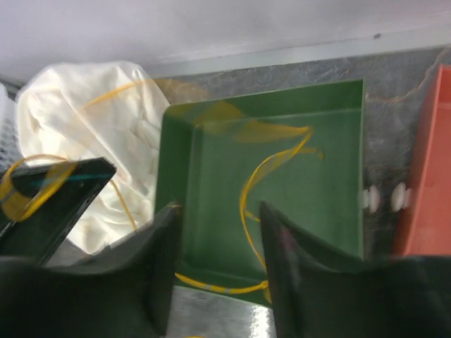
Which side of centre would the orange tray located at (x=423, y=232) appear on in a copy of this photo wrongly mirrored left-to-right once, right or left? Left.
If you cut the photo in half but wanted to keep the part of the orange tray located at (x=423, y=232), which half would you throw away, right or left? Left.
